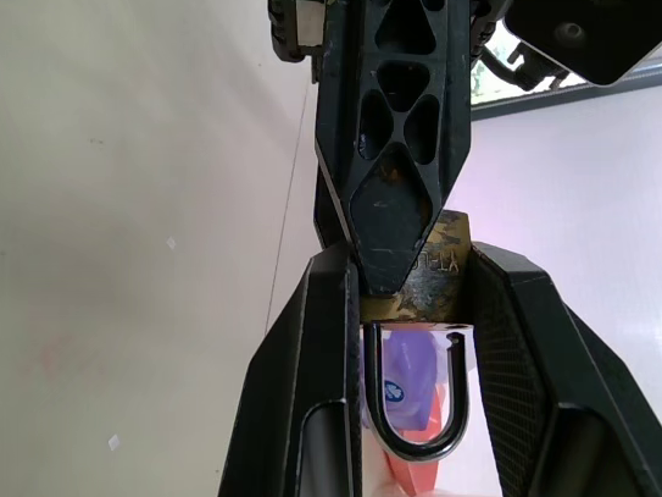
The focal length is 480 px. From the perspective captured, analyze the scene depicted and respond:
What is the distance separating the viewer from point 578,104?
847 mm

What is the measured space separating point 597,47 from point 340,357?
12.4 centimetres

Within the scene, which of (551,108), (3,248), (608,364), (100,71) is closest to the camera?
(608,364)

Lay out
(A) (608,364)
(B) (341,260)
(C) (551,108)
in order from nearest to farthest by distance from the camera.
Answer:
(A) (608,364)
(B) (341,260)
(C) (551,108)

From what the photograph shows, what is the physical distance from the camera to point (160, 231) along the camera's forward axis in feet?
0.807

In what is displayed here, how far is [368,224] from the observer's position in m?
0.088

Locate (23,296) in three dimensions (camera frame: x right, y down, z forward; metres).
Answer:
(-0.111, 0.017, 0.174)

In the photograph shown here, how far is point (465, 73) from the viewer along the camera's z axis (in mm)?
91

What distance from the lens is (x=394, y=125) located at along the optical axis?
0.089 metres

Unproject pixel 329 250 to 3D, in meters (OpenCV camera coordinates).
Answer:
(0.000, 0.000, 0.090)

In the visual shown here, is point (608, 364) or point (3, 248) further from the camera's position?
point (3, 248)

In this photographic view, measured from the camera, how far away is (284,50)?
13.1cm

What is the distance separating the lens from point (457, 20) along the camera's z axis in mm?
91

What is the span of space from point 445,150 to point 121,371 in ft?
0.587

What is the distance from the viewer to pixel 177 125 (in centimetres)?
27.1

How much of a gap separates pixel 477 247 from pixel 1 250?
16.3 cm

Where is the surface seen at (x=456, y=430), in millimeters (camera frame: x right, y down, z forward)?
(25, 36, 95)

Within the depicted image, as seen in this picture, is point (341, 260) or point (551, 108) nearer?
point (341, 260)

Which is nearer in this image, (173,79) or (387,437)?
(387,437)

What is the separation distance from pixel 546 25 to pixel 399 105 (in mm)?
77

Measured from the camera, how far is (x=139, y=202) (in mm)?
234

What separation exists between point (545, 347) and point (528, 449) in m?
0.014
